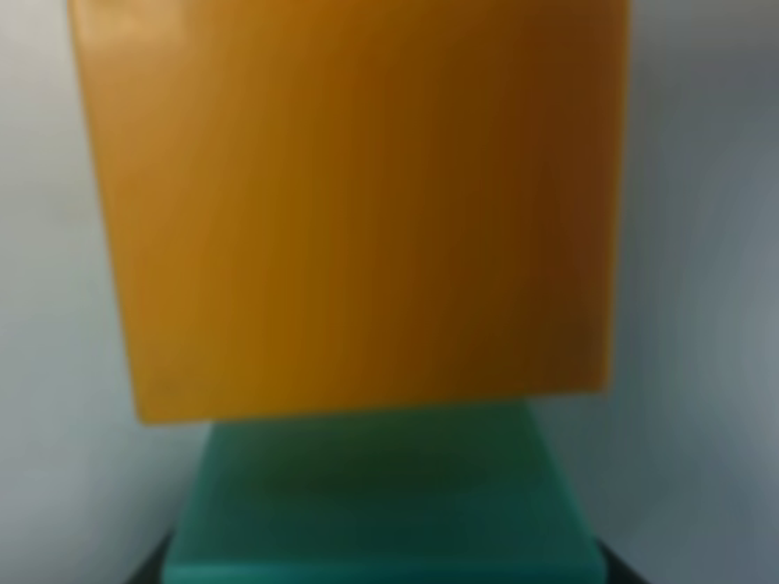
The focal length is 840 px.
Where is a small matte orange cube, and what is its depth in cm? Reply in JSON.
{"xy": [360, 194], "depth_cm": 7.0}
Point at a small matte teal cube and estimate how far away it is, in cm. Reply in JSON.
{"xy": [420, 537], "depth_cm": 8.7}
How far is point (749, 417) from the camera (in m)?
0.121
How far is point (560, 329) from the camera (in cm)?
7.5
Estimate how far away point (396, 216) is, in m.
0.070
